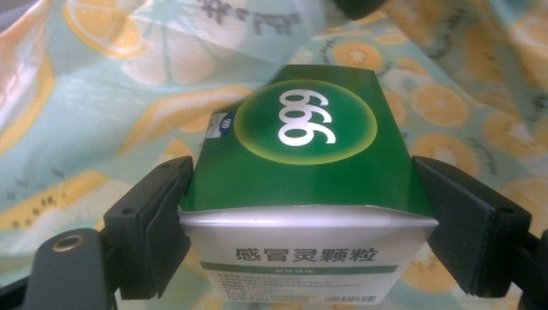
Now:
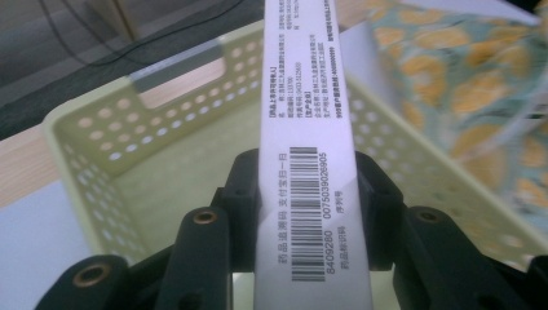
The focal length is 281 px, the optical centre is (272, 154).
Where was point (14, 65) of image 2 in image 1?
out of view
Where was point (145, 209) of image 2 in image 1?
out of view
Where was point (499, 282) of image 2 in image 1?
on the gripper
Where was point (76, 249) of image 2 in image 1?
out of view
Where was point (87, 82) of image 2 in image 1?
out of view
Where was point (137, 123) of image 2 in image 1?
out of view
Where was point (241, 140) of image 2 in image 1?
out of view
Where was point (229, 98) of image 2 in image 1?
out of view
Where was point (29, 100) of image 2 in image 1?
out of view
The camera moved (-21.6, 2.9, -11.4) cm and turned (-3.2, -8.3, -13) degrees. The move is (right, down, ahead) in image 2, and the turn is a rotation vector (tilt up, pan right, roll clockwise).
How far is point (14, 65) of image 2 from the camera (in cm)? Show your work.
Same point in image 1: out of view, so can't triangulate
Depth ≈ 121.4 cm
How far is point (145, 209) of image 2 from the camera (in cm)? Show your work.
Same point in image 1: out of view, so can't triangulate
Depth ≈ 24.4 cm
